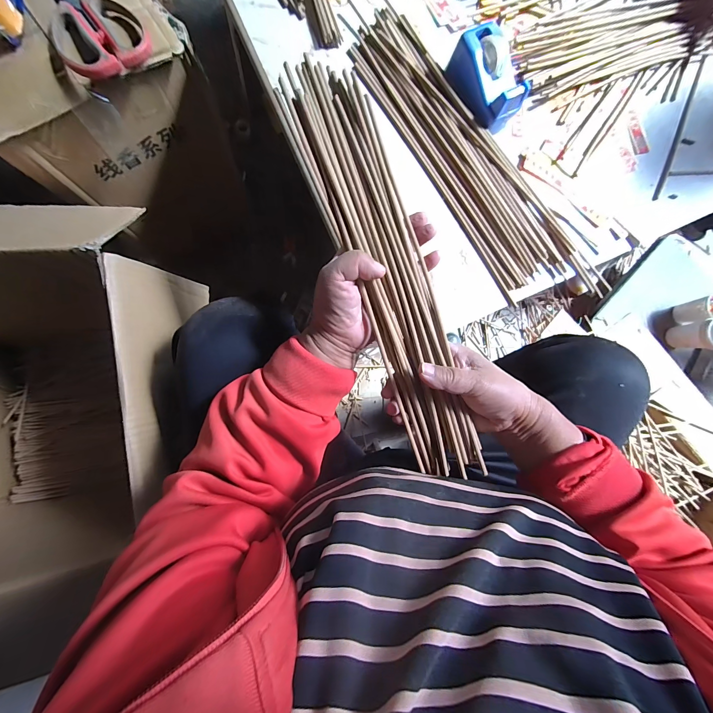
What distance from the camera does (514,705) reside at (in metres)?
0.127

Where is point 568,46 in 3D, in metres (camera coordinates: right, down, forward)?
(0.285, -0.417, 0.417)

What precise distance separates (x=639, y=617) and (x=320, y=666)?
0.164 m

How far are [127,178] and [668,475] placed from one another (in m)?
1.139

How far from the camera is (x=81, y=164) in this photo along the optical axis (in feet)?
1.440

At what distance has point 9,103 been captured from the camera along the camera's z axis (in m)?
0.350

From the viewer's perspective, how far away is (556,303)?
86.1 cm

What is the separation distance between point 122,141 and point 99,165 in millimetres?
49

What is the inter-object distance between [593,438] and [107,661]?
358mm

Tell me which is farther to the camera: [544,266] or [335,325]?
[544,266]

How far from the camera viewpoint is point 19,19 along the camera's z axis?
0.344 meters

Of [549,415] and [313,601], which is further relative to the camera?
[549,415]

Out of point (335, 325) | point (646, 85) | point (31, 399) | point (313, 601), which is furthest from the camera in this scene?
point (31, 399)

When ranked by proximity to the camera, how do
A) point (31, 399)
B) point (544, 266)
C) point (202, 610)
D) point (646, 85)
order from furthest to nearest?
point (31, 399)
point (646, 85)
point (544, 266)
point (202, 610)

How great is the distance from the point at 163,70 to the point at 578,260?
598mm

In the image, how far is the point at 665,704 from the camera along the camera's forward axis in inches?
5.08

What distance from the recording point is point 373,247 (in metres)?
0.277

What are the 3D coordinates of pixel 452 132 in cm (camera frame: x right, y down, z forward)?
(11.8, -27.5, 38.1)

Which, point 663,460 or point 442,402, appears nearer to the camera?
point 442,402

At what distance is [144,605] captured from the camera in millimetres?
169

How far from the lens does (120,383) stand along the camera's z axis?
12.89 inches

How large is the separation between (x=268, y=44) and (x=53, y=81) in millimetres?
256

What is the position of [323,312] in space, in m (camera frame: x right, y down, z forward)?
(-0.028, -0.038, 0.263)
